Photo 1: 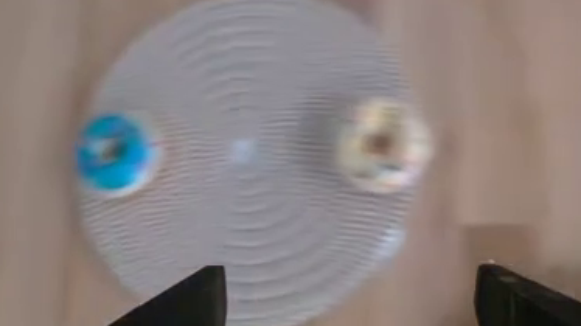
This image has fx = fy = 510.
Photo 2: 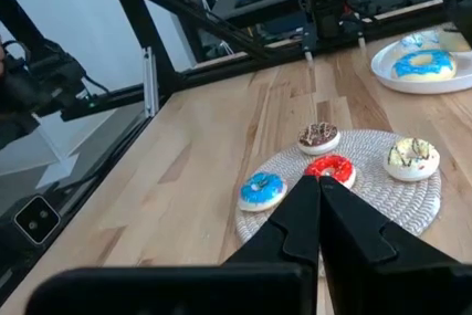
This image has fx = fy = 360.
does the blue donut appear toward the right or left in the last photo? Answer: right
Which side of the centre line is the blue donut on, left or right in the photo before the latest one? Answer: left
